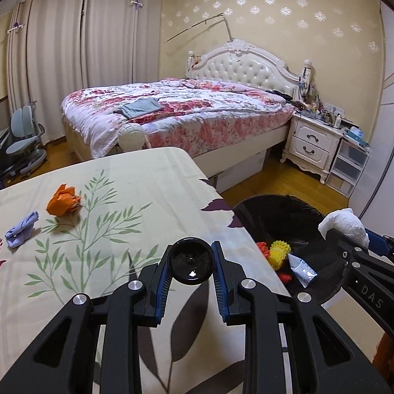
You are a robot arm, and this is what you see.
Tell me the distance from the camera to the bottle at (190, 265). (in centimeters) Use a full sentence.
The range from the camera to the bottle at (190, 265) is 10.1 centimeters.

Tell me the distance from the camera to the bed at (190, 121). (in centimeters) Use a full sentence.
The range from the camera to the bed at (190, 121) is 73.6 centimeters.

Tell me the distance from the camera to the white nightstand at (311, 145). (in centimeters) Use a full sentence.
The range from the camera to the white nightstand at (311, 145) is 148.3 centimeters.

